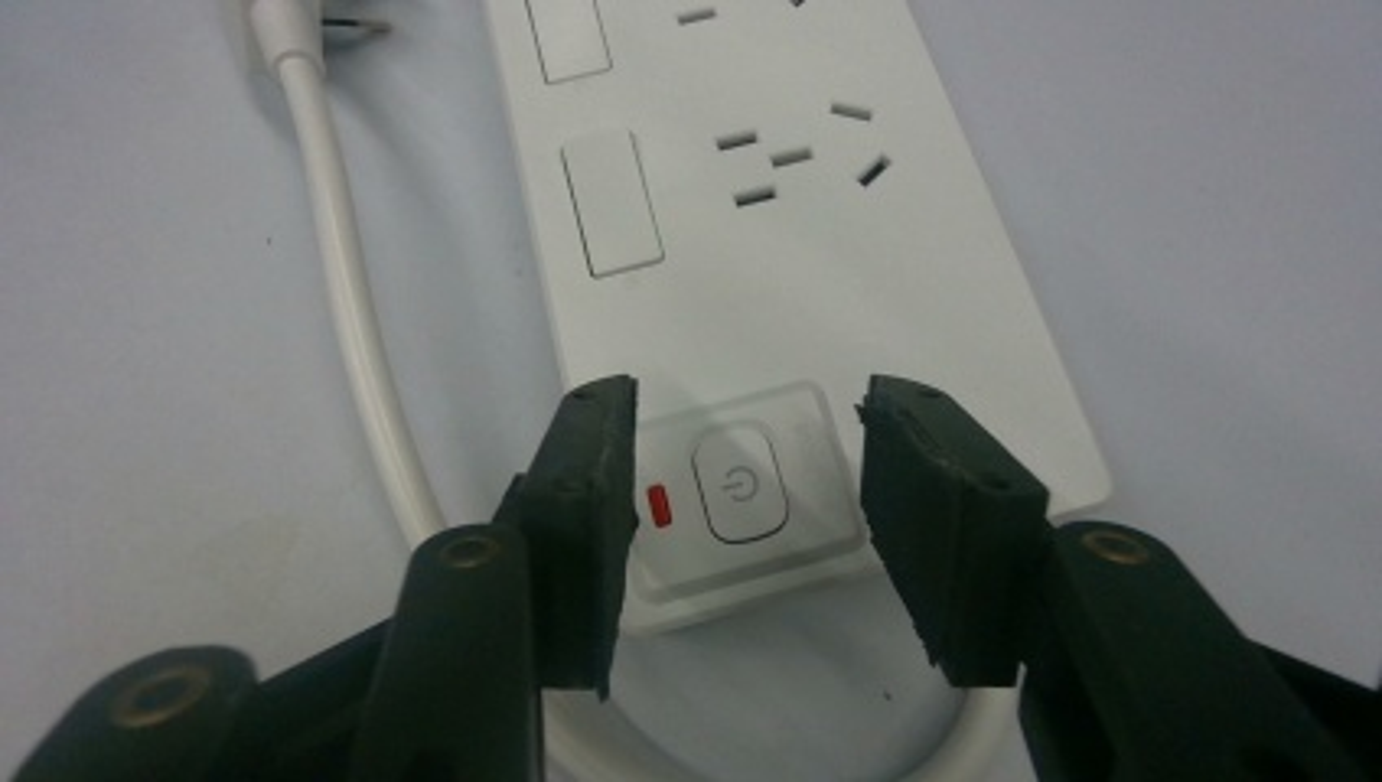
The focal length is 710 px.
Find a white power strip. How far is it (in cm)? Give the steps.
Pixel: (774, 252)
Edges: (551, 320), (994, 214)
Span in the image = sqrt((994 - 551)**2 + (320 - 214)**2) = 456 px
Physical span ~ 8.3 cm
Depth = focal length * physical span / span in the image = 710 * 8.3 / 456 = 12.9 cm
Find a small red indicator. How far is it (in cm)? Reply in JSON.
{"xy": [660, 503], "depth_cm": 11.4}
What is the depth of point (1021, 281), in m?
0.126
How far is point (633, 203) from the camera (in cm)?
13.3
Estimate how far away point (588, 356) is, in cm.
12.5
